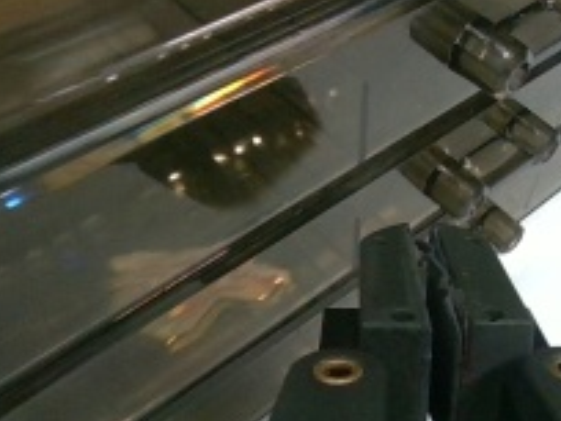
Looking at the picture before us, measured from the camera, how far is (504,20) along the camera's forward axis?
0.344 ft

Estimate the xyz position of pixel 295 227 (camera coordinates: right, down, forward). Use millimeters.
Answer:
(3, 3, 107)

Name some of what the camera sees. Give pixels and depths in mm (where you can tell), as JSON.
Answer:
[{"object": "lowest drawer", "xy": [196, 326], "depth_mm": 107}, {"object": "small clear cylindrical drawer knob", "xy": [496, 227]}, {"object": "stacked knobs", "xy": [474, 42], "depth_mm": 100}]

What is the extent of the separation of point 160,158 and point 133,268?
18mm

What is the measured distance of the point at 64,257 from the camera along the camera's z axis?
78mm

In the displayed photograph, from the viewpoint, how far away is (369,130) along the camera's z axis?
0.10 m

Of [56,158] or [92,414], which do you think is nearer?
[56,158]

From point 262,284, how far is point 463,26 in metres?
0.06

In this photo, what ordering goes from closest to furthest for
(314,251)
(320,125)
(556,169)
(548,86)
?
(320,125)
(314,251)
(548,86)
(556,169)

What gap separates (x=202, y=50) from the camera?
0.08 meters

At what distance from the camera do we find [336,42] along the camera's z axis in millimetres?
86

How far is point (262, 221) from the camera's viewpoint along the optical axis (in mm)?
100

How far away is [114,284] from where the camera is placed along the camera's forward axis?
0.09m

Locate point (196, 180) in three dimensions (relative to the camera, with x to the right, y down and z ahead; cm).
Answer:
(-1.1, -0.4, 8.5)

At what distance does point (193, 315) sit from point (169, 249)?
0.74 inches

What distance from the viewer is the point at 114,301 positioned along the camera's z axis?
89 mm

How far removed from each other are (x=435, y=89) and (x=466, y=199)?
29 mm

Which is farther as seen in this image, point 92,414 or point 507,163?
point 507,163
